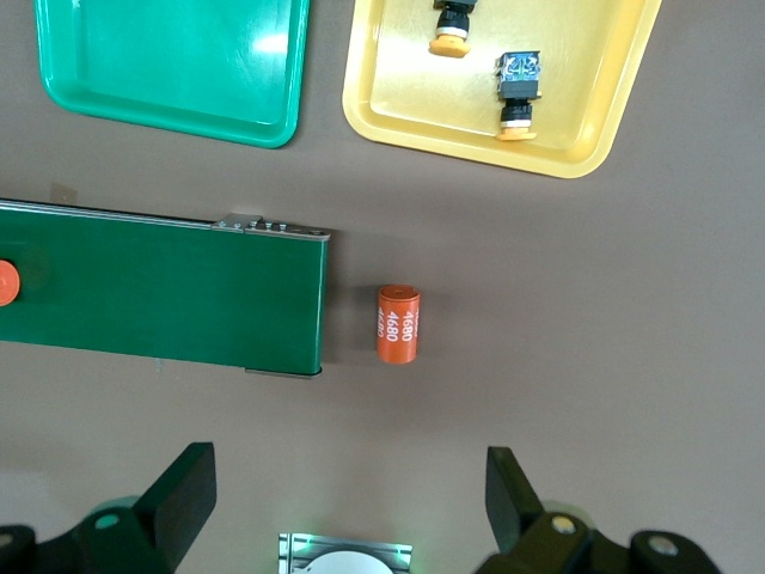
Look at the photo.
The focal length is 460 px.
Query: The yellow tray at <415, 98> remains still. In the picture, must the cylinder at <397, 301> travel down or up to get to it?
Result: Up
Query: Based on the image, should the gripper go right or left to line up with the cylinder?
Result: Right
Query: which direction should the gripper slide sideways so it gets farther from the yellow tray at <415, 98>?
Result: Left
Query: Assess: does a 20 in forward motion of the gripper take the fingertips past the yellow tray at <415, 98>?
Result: Yes
